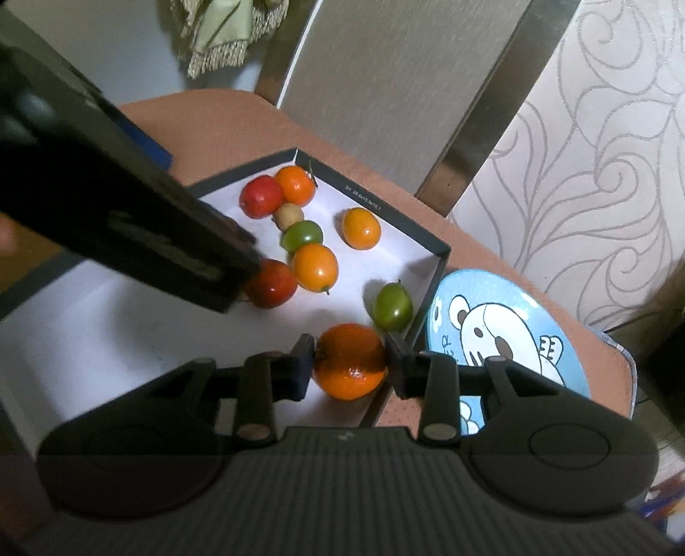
[request] What depth does the camera see pixel (522, 308) at?
Options: 10.6 cm | 45.6 cm | 17.3 cm | 28.1 cm
[reply] 28.1 cm
[request] So how far is pixel (522, 308) from pixel (255, 103)?
Options: 6.5 cm | 23.8 cm | 12.5 cm | 45.5 cm
[reply] 45.5 cm
[request] Depth of pixel (501, 47) from the viewer?
Options: 29.7 cm | 44.2 cm
[reply] 29.7 cm
[request] Which lies at a shorter distance from the camera: pixel (398, 190) or pixel (312, 321)?
Options: pixel (398, 190) | pixel (312, 321)
[reply] pixel (312, 321)
[request] What's the distance from my viewpoint to pixel (273, 302)?
Options: 8.5 cm | 18.7 cm
[reply] 18.7 cm
